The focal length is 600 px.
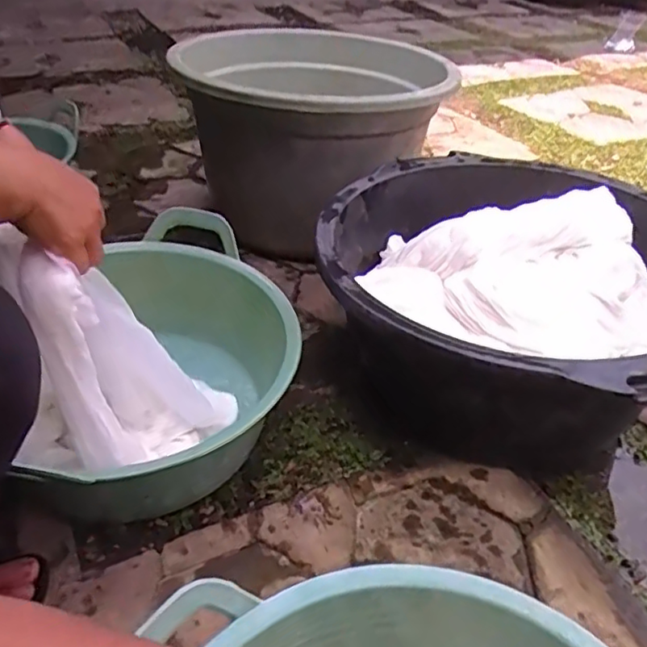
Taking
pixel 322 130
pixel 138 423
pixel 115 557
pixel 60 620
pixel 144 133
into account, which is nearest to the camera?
pixel 60 620

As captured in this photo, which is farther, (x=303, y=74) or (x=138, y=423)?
(x=303, y=74)

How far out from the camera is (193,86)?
37.61 inches

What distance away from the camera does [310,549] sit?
650 mm

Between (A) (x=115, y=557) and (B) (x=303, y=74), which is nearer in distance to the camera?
(A) (x=115, y=557)

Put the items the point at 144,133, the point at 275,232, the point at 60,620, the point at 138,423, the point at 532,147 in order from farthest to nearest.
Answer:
the point at 532,147 > the point at 144,133 > the point at 275,232 > the point at 138,423 > the point at 60,620

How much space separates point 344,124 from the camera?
95.4 centimetres

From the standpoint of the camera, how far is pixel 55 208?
48.6 cm

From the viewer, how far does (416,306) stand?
0.749 m

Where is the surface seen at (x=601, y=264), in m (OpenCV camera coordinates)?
(0.356, -0.076, 0.764)

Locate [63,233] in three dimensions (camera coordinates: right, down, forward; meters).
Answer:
(-0.210, -0.072, 0.480)

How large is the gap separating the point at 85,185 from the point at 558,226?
23.08 inches

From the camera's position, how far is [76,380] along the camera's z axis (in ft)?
1.751

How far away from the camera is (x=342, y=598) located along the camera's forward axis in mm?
468

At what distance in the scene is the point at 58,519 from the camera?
63.5cm

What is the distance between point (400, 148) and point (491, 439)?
0.541m

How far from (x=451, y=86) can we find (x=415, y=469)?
0.644 metres

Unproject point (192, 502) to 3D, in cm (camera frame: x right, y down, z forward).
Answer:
(-14.8, 20.1, 67.2)

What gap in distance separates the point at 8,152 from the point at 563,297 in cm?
62.7

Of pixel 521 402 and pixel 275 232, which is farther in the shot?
pixel 275 232

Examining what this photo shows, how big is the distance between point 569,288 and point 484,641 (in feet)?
1.470

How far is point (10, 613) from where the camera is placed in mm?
275

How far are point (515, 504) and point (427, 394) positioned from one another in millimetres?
166
